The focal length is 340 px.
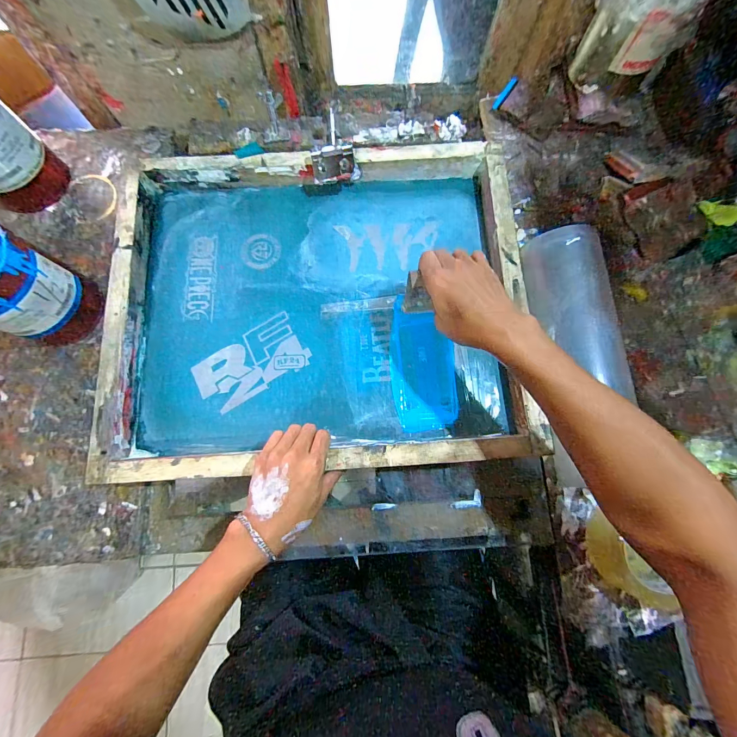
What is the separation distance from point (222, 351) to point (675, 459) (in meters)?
0.495

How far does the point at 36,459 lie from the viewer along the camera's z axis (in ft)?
1.441

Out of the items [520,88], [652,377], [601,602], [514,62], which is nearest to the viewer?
[601,602]

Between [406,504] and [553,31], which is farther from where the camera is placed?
[553,31]

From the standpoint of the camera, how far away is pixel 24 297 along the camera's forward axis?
1.237 ft

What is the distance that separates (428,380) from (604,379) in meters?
0.205

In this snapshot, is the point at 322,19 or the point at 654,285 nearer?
the point at 654,285

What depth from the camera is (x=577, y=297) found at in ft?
1.331

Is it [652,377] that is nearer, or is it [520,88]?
[652,377]

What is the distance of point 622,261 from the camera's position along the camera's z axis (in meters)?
0.506

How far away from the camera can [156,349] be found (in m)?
0.465

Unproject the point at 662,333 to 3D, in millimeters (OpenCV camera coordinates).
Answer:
(423, -50, 484)

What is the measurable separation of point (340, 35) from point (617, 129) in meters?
1.123

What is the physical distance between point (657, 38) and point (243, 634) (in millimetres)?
929

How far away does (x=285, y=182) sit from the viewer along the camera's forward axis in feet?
1.729

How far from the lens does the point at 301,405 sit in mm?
450

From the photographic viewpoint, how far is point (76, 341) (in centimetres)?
47.2

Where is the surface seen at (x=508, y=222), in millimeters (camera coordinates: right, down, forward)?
(195, -204, 468)

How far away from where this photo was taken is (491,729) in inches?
9.58

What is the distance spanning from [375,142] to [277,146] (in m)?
0.143

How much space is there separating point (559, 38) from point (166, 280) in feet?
2.366

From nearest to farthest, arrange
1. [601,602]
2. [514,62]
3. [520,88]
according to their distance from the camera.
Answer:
1. [601,602]
2. [520,88]
3. [514,62]

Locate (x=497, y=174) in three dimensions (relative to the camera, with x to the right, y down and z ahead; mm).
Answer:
(187, -282, 489)
